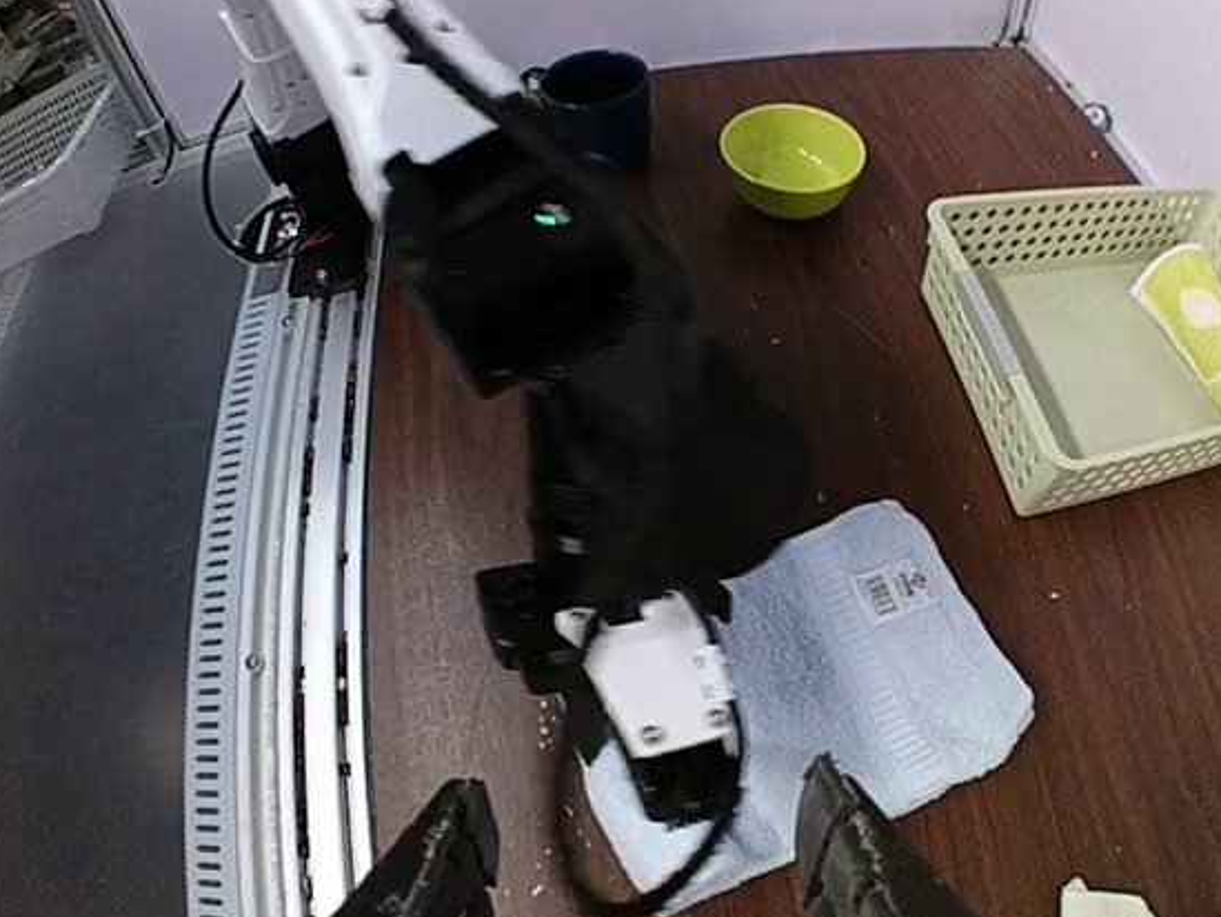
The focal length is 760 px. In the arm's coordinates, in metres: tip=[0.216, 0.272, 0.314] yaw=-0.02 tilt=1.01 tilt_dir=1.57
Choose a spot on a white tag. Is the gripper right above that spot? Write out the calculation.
White tag: at (895, 589)
Where the gripper would land: (672, 852)
Gap right in the image ~ 0.129 m
Gap up in the image ~ 0.136 m
Image right, in the arm's axes = (cos(yaw), sin(yaw)) = (cos(-0.02), sin(-0.02)) = (1.000, -0.020)
Image up, in the arm's axes = (-sin(yaw), cos(yaw)) = (0.020, 1.000)
Move = gap right * image right + gap up * image up = 0.129 * (1.000, -0.020) + 0.136 * (0.020, 1.000) = (0.132, 0.133) m
Goal = tip + move = (0.216, 0.272) + (0.132, 0.133) = (0.348, 0.405) m
Distance to move = sqrt(0.132**2 + 0.133**2) = 0.187 m
Lined up (within 0.02 m)? 0.187 >= 0.02, so no
